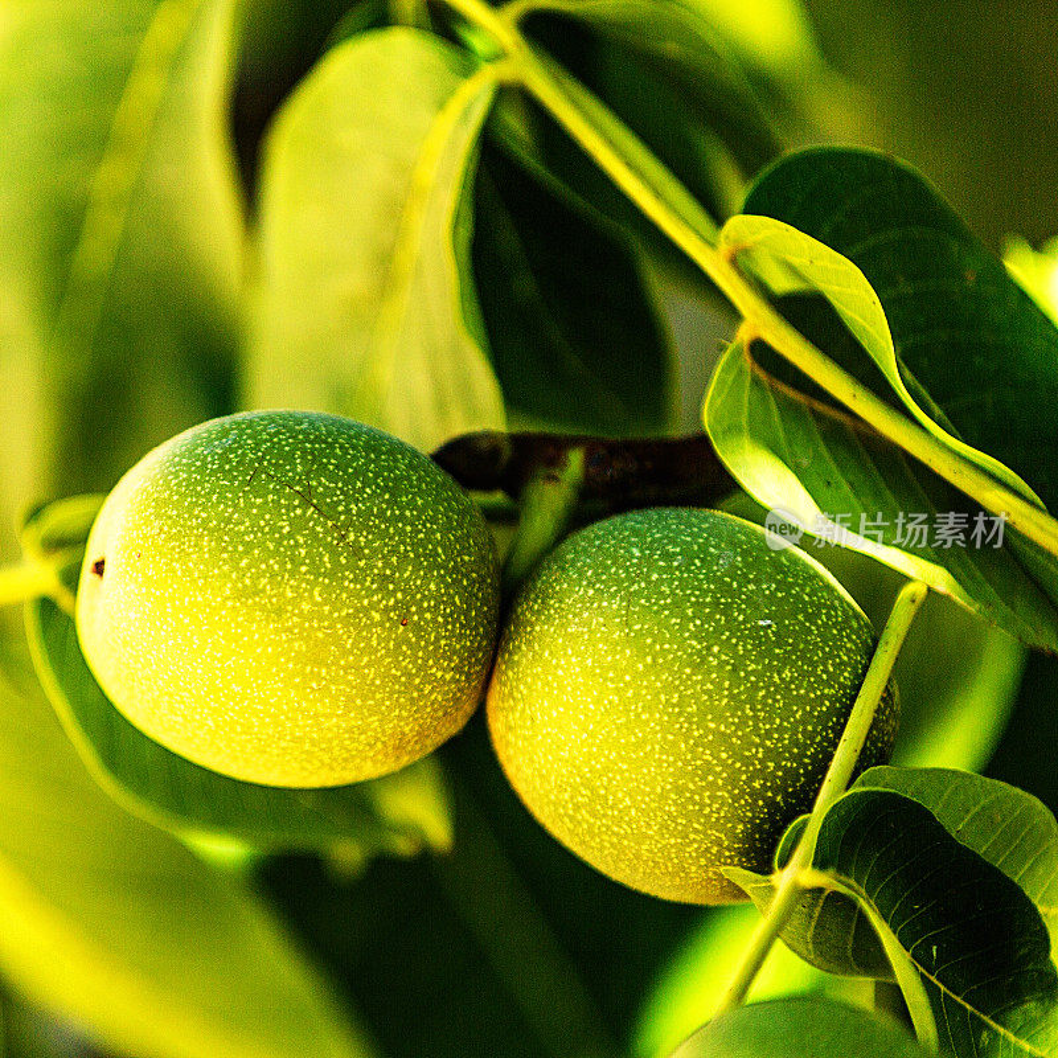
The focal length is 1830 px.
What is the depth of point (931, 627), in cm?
23.1
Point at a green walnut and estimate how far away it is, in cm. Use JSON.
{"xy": [291, 598], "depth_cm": 18.7}
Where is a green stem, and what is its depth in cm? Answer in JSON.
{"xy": [828, 791], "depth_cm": 18.0}
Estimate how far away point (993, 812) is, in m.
0.176
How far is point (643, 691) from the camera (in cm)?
18.6
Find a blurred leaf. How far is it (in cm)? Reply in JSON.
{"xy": [205, 790], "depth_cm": 22.9}
